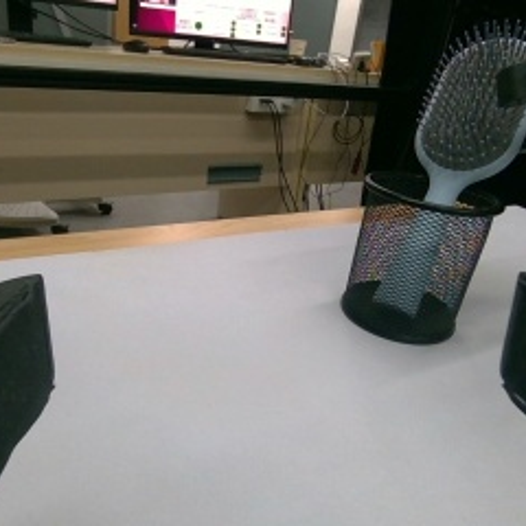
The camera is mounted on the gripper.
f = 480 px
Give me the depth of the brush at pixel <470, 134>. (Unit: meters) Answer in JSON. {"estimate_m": 0.330}
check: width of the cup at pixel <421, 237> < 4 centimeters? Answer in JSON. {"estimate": false}
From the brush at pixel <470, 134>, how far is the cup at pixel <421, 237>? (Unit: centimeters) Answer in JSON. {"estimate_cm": 9.5}
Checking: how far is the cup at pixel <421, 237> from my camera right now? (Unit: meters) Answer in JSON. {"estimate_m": 0.296}
